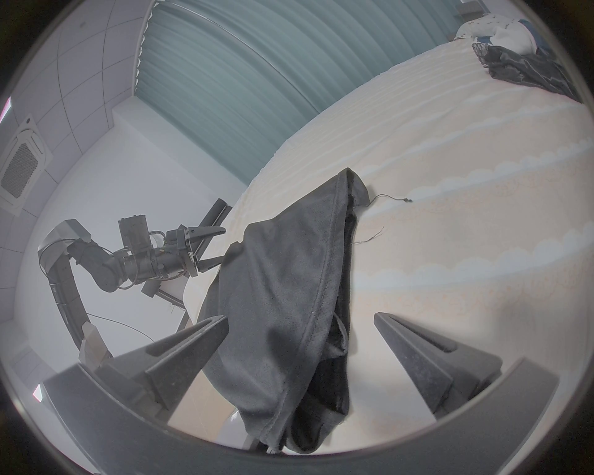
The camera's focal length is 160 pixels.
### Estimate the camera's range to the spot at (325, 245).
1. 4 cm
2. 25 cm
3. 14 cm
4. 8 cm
3. 14 cm

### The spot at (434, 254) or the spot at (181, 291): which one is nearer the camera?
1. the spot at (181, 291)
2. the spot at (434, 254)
2. the spot at (434, 254)

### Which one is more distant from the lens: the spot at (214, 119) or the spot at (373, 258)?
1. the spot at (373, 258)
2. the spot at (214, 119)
2. the spot at (214, 119)

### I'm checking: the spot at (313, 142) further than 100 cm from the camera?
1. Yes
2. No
2. No

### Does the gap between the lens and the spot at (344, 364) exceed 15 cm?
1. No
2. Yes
1. No

